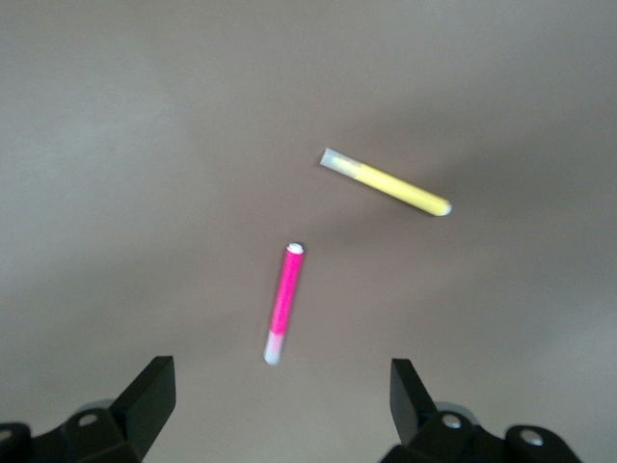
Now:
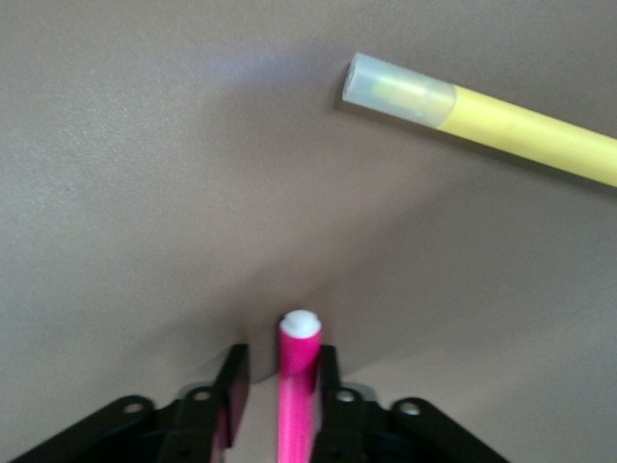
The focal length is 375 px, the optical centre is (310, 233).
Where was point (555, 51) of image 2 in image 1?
[403, 154]
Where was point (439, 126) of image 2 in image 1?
[354, 177]
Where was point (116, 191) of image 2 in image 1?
[228, 186]
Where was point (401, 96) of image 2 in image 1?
[341, 165]
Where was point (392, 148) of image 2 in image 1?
[337, 182]
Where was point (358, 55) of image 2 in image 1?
[327, 149]
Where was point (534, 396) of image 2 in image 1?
[392, 299]
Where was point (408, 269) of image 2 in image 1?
[340, 232]
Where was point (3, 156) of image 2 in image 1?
[189, 168]
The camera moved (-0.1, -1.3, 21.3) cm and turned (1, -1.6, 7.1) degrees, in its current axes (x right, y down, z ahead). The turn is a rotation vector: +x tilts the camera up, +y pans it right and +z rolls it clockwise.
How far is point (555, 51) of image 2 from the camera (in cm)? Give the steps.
Match in image 1: (403, 154)
Lens distortion: small
Corrected for the turn = (403, 154) rotated by (-1, 1.6, -7.1) degrees = (404, 149)
Parallax in x = 404 - 555 = -151 px
Pixels from centre = 404 - 310 = 94 px
Depth = (focal length × move right - pixels from centre × move ahead) / parallax = (375 × (-0.1) - 94 × 21.3) / (-151) = (-37.5 - 2002.2) / (-151) = -2039.7 / (-151) = 13.5 cm
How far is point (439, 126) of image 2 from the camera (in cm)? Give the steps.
Match in image 1: (354, 177)
Lens distortion: small
Corrected for the turn = (354, 177) rotated by (-1, 1.6, -7.1) degrees = (358, 178)
Parallax in x = 358 - 439 = -81 px
Pixels from centre = 358 - 310 = 48 px
Depth = (focal length × move right - pixels from centre × move ahead) / parallax = (375 × (-0.1) - 48 × 21.3) / (-81) = (-37.5 - 1022.4) / (-81) = -1059.9 / (-81) = 13.1 cm
